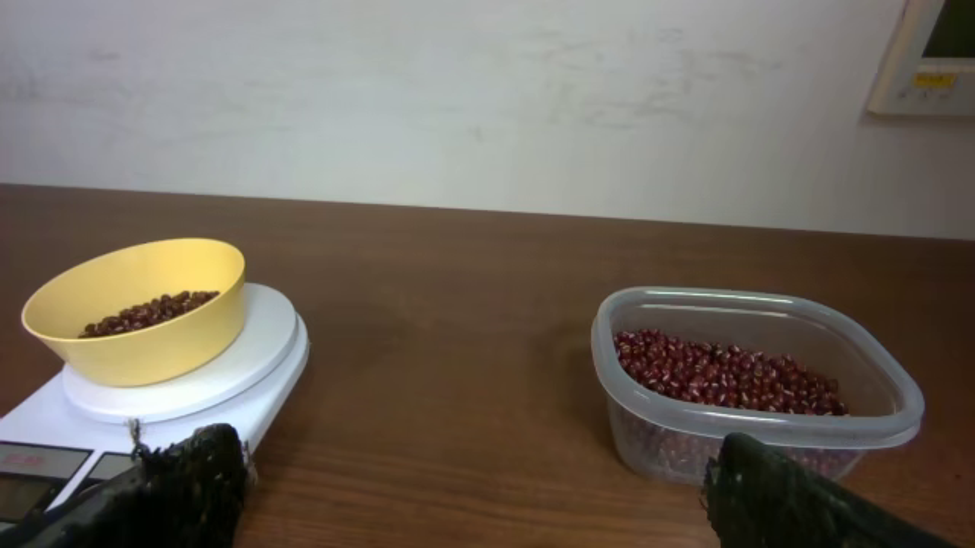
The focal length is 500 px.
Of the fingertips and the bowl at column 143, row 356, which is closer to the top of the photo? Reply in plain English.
The bowl at column 143, row 356 is closer to the top edge than the fingertips.
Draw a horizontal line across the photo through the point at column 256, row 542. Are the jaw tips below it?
No.
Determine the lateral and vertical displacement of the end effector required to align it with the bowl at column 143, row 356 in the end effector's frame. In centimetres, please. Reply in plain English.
To center the bowl at column 143, row 356 on the tool axis, the gripper moves 19.1 centimetres left and 8.5 centimetres down.
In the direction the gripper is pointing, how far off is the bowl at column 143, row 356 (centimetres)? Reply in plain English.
The gripper's remaining advance to be level with the bowl at column 143, row 356 is 15.7 centimetres.
